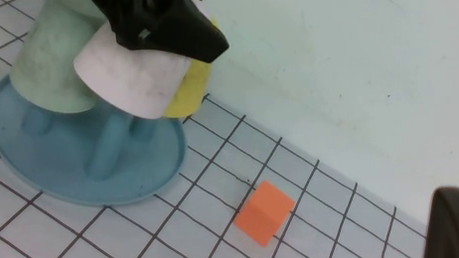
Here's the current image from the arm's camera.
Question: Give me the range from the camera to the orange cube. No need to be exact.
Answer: 0.47 m.

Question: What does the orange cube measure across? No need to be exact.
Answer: 0.03 m.

